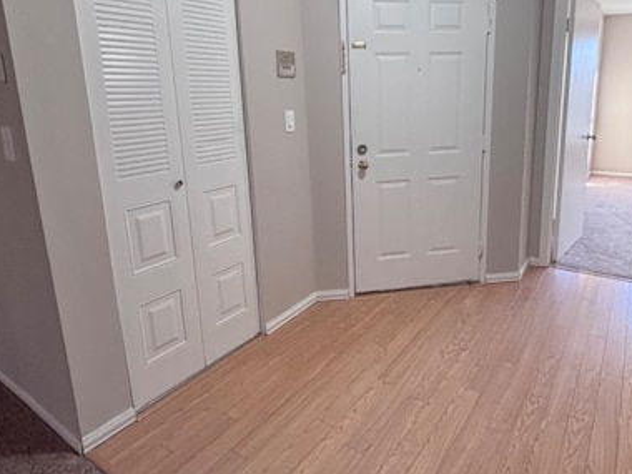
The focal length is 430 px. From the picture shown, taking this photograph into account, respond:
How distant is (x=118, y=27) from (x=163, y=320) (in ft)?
4.11

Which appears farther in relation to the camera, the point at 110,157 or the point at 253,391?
the point at 253,391

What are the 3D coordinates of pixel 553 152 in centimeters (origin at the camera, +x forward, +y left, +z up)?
(283, -171, 61)

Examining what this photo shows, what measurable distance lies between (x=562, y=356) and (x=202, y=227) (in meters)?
1.95

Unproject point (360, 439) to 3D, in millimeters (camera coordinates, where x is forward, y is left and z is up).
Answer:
(1821, -193, -799)

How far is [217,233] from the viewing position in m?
2.22

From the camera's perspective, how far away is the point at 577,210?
3.46m

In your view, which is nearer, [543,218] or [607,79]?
[543,218]

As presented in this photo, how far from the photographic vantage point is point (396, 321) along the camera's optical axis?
8.58 ft

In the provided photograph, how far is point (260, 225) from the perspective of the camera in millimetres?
2403

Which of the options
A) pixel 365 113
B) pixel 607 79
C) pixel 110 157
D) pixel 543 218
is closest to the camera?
pixel 110 157

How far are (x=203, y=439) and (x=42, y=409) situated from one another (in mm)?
746

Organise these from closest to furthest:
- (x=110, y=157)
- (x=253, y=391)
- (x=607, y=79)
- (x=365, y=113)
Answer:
1. (x=110, y=157)
2. (x=253, y=391)
3. (x=365, y=113)
4. (x=607, y=79)

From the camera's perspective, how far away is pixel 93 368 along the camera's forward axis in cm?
186

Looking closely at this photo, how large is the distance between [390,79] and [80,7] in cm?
162

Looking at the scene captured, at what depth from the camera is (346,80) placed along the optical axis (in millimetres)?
2466

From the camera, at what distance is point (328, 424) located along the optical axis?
192cm

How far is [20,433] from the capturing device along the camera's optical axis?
2030 mm

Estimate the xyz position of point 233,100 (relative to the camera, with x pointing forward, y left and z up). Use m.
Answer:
(2.13, 0.40, 0.70)

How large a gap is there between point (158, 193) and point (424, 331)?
1609mm

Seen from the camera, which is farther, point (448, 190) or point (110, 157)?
point (448, 190)

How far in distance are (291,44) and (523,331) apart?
82.8 inches

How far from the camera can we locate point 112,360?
191 cm
